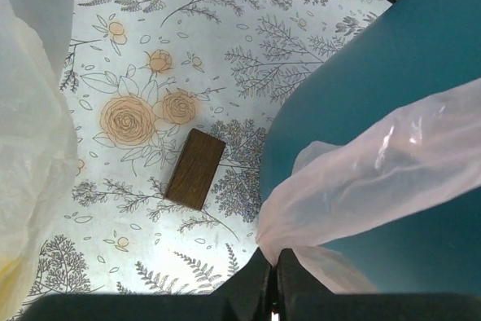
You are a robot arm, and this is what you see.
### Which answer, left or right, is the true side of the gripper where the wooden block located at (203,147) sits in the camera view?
left

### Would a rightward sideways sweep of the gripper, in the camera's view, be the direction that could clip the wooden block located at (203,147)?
no

